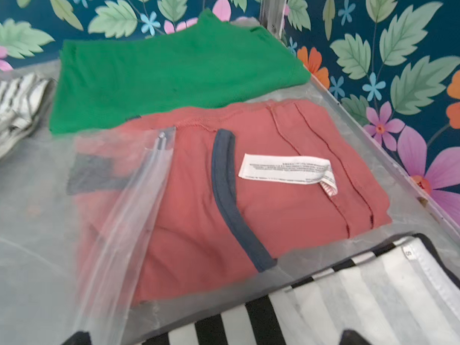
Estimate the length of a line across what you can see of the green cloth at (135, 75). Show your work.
Actual size ≈ 29.9 cm
Endpoints: (56, 93), (281, 44)
Apparent size = √((281 - 56)² + (93 - 44)²) = 230 px
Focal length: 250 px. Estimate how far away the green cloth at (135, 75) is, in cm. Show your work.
Depth = focal length × actual size / apparent size = 250 × 29.9 / 230 = 32.5 cm
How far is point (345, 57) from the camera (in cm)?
34.7
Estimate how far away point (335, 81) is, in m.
0.373
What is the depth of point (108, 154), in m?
0.275
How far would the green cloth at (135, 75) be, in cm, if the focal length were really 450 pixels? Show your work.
Depth = focal length × actual size / apparent size = 450 × 29.9 / 230 = 58.5 cm
